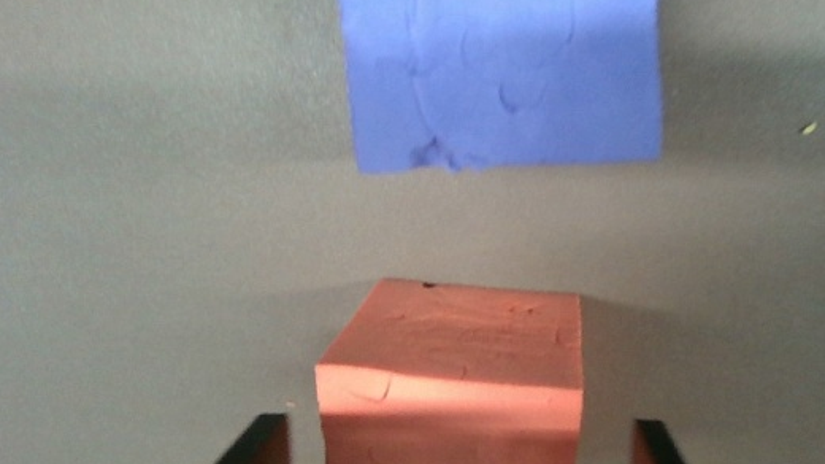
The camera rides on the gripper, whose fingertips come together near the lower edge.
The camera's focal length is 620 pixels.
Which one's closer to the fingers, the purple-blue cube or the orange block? The orange block.
